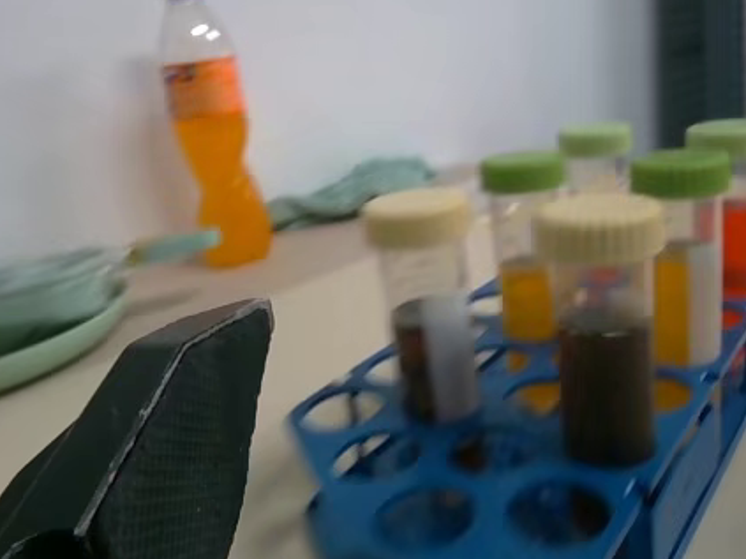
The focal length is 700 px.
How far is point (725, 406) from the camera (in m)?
0.288
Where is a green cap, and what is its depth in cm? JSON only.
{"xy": [683, 171], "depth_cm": 23.0}
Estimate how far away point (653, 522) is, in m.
0.192
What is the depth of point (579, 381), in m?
0.195
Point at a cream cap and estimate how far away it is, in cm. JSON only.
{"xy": [584, 228], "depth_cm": 17.7}
